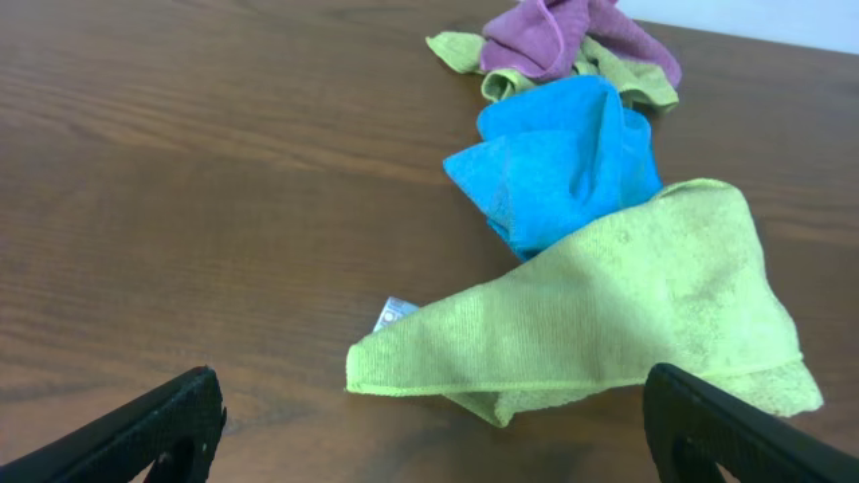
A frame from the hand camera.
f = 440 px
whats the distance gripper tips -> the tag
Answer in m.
0.185
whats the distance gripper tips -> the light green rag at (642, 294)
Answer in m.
0.199
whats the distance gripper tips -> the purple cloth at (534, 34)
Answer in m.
0.349
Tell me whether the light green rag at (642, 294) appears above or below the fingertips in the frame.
above
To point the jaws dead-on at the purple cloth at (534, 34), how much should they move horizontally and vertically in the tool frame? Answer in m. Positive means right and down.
(0.089, -0.077)
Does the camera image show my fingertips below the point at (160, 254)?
yes
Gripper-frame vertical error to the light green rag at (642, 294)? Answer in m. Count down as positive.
0.061
